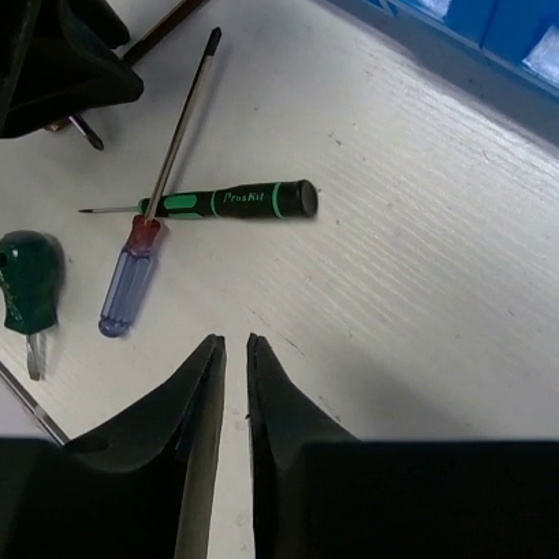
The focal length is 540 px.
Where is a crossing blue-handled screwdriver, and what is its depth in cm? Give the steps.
Pixel: (129, 280)
Endpoints: (111, 336), (213, 29)
Size in the image = sqrt((213 - 111)^2 + (336 - 29)^2) = 324 px
Actual size ≈ 16.9 cm
Depth = focal length * actual size / size in the image = 540 * 16.9 / 324 = 28.2 cm
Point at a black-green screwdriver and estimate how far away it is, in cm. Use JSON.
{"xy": [268, 198], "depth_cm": 23.9}
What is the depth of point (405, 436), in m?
0.241
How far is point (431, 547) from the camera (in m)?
0.030
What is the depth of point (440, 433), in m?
0.234
